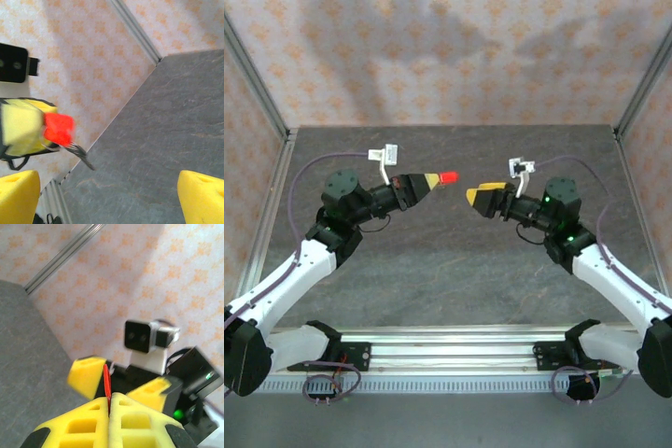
The in-plane displacement between the gripper axis and the red tag at (59, 129) amounts to 36 mm left and 2 mm up.
In the pointing direction, the distance still to close between the jaws and the red tag at (59, 129) is 45 mm.
